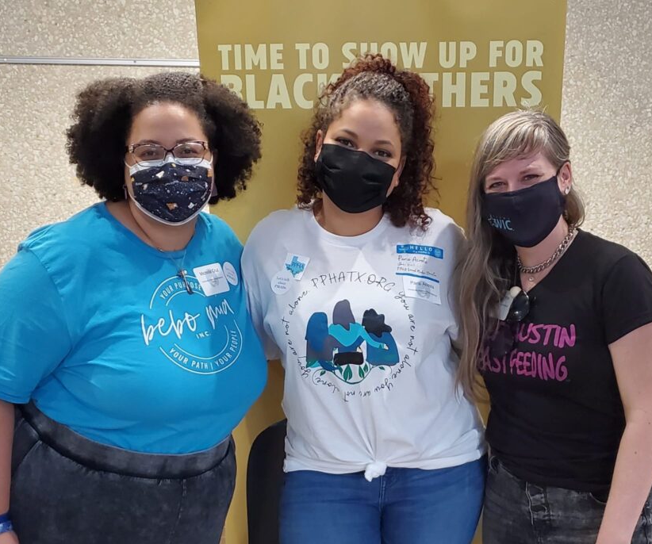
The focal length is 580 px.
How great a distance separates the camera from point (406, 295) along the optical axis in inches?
53.4

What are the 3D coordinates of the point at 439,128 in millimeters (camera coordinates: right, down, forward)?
(332, -424, 1742)

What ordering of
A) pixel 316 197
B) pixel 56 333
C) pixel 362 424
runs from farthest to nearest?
pixel 316 197 → pixel 362 424 → pixel 56 333

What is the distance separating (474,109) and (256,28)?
0.67m

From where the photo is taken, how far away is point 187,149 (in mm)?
1240

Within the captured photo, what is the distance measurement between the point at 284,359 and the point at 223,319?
0.21 m

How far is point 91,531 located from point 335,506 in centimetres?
53

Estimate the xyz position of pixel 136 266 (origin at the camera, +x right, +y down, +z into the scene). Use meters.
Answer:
(-0.38, -0.01, 1.17)

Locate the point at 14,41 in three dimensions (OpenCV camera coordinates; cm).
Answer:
(-132, -98, 243)

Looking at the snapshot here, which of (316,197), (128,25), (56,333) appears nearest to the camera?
(56,333)

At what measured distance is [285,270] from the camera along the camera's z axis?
1396mm

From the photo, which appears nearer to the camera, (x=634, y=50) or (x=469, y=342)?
(x=469, y=342)

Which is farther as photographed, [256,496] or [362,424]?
[256,496]

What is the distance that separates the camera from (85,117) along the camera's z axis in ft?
4.31

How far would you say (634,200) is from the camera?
2746 millimetres

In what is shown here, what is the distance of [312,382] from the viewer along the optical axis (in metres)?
1.34

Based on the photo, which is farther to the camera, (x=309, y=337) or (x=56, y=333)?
(x=309, y=337)

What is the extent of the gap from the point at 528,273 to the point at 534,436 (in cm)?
35

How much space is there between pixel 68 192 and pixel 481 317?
6.42 ft

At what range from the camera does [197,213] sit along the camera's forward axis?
4.25ft

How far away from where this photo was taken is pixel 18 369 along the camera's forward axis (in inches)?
40.5

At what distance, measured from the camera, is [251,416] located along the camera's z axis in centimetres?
179

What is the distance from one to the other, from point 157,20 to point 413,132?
1.53 meters
